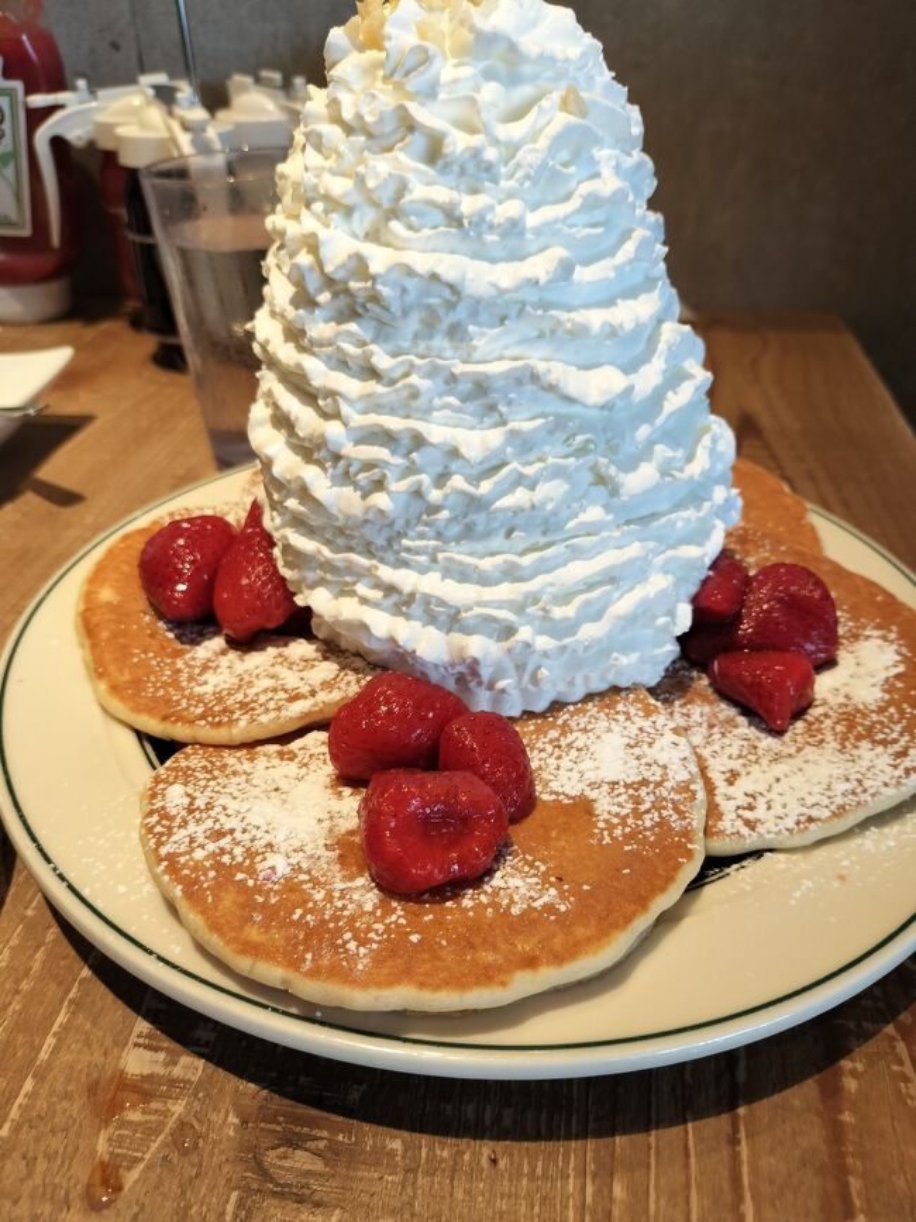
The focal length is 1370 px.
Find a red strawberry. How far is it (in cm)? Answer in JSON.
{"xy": [429, 829], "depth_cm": 31.0}
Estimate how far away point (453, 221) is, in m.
0.321
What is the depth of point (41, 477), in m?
0.560
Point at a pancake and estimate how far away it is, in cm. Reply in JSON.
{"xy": [446, 940], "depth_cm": 30.0}
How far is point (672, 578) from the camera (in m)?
0.365
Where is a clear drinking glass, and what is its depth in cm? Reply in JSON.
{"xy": [214, 275], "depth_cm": 50.9}
